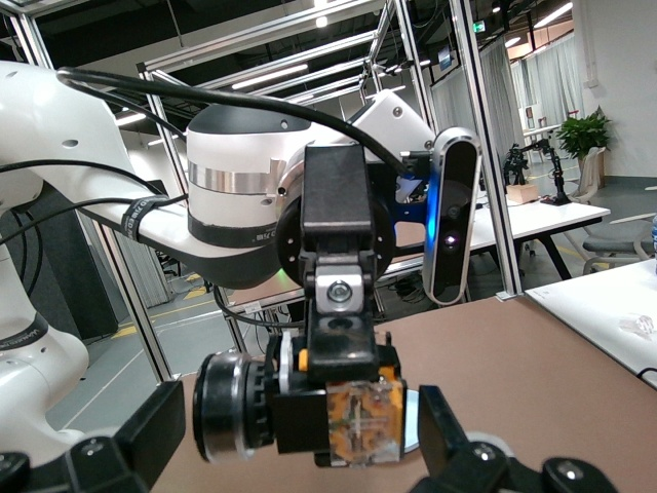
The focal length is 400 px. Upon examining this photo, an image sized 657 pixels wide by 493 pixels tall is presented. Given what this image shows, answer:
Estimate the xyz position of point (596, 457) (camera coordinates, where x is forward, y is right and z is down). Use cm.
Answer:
(61.4, 41.4, 32.7)

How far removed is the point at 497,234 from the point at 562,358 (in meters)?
0.453

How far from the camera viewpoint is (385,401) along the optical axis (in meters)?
0.161

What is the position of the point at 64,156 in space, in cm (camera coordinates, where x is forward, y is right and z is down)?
(40.2, -27.3, -9.4)

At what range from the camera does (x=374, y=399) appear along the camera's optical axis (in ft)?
0.525

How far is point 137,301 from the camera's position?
1179mm

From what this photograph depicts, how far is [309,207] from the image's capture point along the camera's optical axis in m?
0.203

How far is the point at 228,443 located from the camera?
0.169m

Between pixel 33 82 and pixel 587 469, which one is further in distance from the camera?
pixel 33 82

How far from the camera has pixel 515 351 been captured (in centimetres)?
94.0

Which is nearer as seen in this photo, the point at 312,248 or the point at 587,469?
the point at 587,469

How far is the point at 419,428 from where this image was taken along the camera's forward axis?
5.65 inches

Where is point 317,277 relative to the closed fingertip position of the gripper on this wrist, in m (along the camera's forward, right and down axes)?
(0.019, 0.005, -0.046)

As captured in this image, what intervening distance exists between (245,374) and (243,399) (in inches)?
0.46

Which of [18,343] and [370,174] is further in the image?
[18,343]

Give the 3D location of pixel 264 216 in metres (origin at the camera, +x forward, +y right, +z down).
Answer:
(0.323, -0.054, -0.026)

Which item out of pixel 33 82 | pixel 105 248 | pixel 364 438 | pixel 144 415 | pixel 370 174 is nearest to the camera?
pixel 144 415

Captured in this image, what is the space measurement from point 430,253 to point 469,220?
0.032m

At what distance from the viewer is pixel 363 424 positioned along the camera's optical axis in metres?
0.163

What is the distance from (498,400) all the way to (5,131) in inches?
34.77

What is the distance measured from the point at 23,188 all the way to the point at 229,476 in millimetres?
643

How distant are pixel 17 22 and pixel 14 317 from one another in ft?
3.224

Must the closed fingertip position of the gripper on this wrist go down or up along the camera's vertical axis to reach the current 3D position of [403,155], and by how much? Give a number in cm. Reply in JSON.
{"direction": "up", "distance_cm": 11.8}

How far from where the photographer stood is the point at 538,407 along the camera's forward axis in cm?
74.9

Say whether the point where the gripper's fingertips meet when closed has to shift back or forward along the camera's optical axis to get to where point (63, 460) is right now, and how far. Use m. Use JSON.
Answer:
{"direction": "back", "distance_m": 0.061}

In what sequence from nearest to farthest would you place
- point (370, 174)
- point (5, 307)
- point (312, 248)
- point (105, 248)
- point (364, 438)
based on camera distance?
point (364, 438), point (312, 248), point (370, 174), point (5, 307), point (105, 248)

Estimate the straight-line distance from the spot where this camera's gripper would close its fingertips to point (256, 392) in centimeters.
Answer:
2.5
